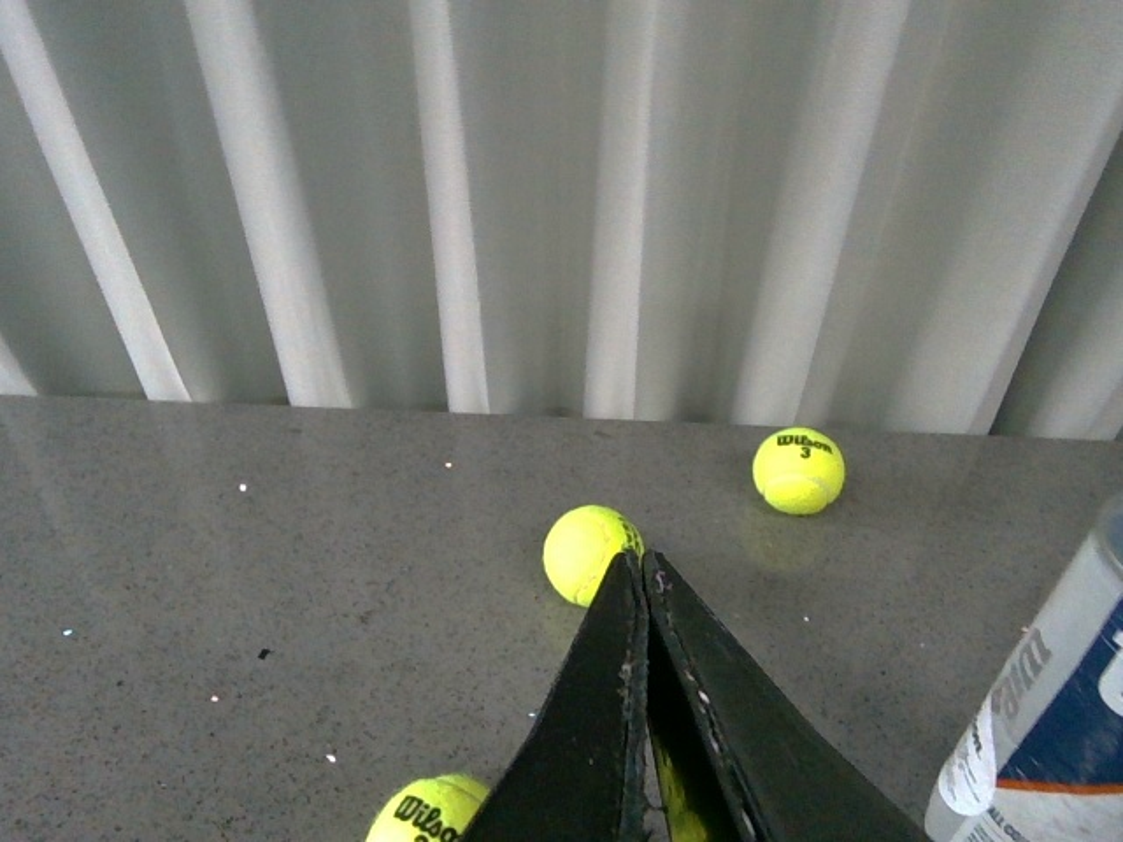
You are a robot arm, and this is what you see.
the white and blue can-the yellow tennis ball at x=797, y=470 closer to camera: the white and blue can
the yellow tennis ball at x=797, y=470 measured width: 6.8 cm
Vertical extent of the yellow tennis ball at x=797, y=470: 6.3 cm
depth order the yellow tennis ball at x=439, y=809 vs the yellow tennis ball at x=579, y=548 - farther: the yellow tennis ball at x=579, y=548
